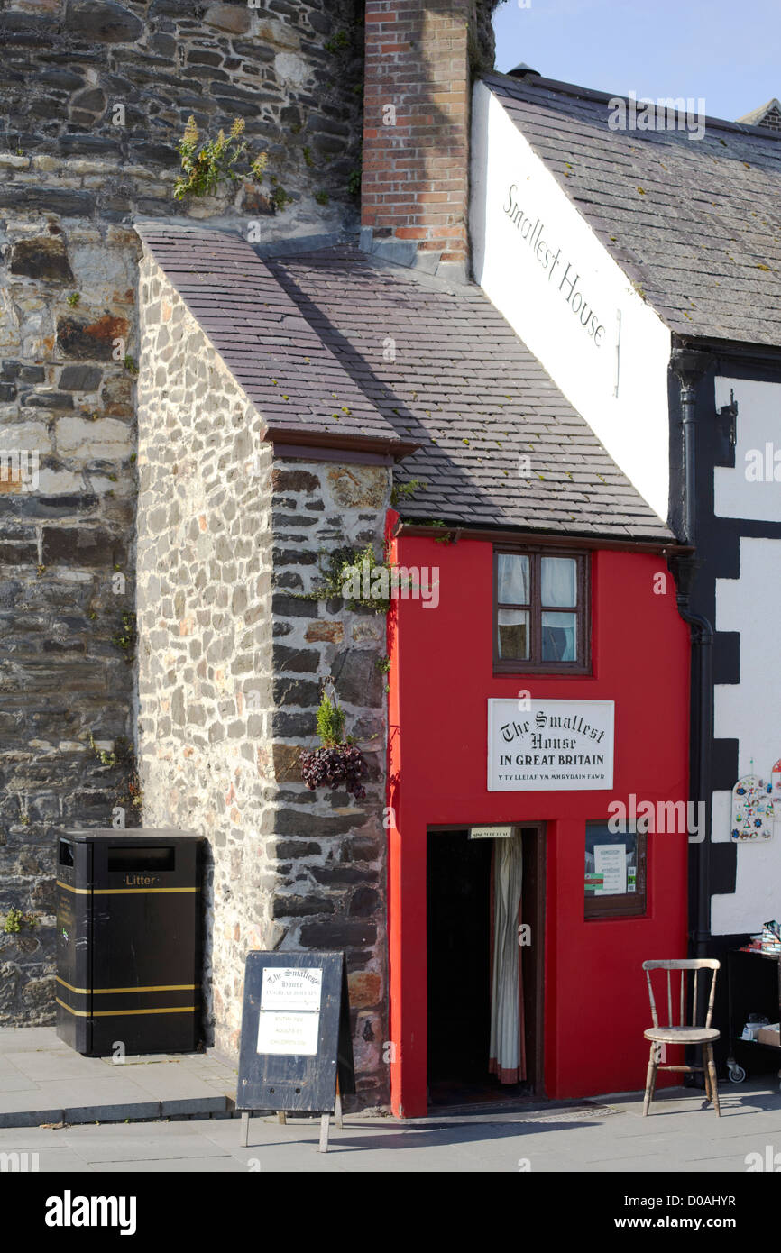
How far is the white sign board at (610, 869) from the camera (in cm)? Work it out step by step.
Opposite edges: (610, 844), (611, 895)
Actual span: about 36.3 cm
Apparent span = sqrt((611 - 610)^2 + (895 - 844)^2) = 51 px
Focal length: about 1410 px
Depth = focal length * actual span / apparent span = 1410 * 36.3 / 51 = 1003.6 cm
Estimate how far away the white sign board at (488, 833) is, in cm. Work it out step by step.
Opposite edges: (468, 833), (514, 832)
Actual span: about 31.2 cm
Apparent span = sqrt((514 - 468)^2 + (833 - 832)^2) = 46 px
Depth = focal length * actual span / apparent span = 1410 * 31.2 / 46 = 956.3 cm
